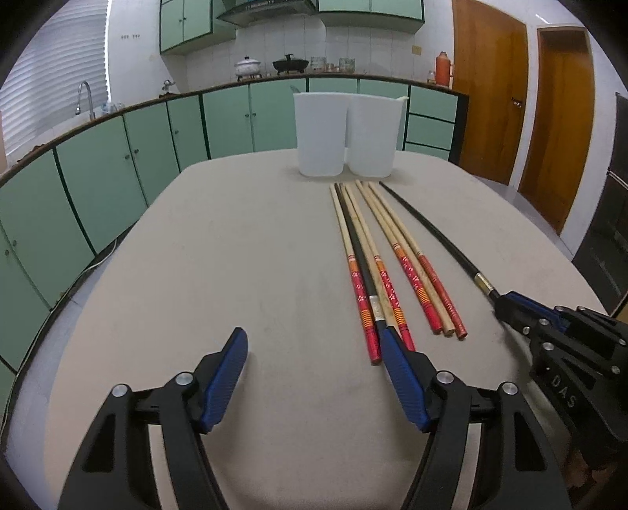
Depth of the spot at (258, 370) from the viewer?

11.9 cm

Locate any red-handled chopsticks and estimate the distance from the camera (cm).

(386, 283), 16.0 cm

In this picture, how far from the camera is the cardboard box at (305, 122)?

This image doesn't seem to have a cardboard box in it.

